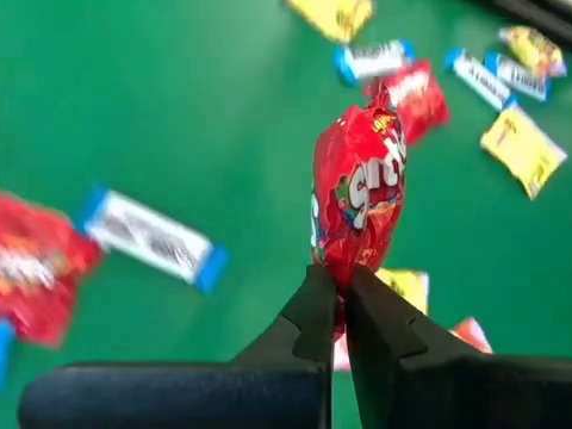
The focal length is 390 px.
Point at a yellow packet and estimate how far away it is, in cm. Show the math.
Pixel: (514, 141)
Opposite edges: (494, 123), (549, 177)
Span in pixels = √((549 - 494)² + (177 - 123)²) = 77 px
True span ≈ 8.3 cm
Distance = focal length × true span / span in pixels = 390 × 8.3 / 77 = 42.0 cm
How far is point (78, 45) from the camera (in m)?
0.283
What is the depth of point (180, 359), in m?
0.238
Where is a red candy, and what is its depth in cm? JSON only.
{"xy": [6, 256], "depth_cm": 21.8}
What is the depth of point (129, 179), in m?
0.263
